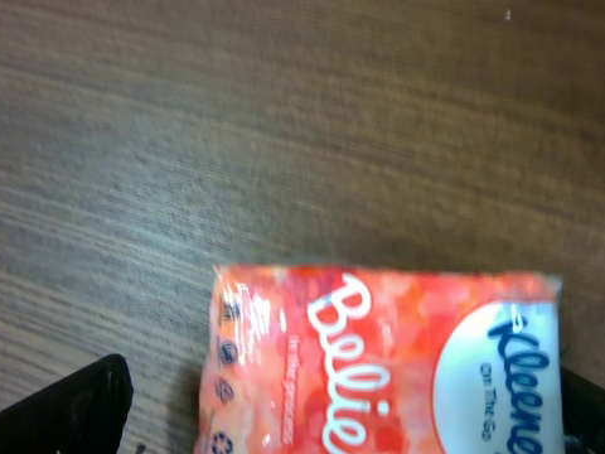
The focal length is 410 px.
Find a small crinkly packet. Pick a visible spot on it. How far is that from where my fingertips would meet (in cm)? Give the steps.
Where the fingertips would meet: pixel (326, 376), depth ≈ 9.5 cm
Small crinkly packet: pixel (369, 360), depth ≈ 7.8 cm
Forward = object depth - fingertip depth = 7.8 - 9.5 = -1.7 cm
Right of the fingertips ≈ 0.8 cm
Down from the fingertips ≈ -0.9 cm
Distance = √(forward² + right² + down²) = √((-1.7)² + 0.8² + (-0.9)²) = 2.1 cm
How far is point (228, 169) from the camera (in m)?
0.128
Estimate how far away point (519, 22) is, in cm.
13.3
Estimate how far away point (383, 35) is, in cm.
13.7
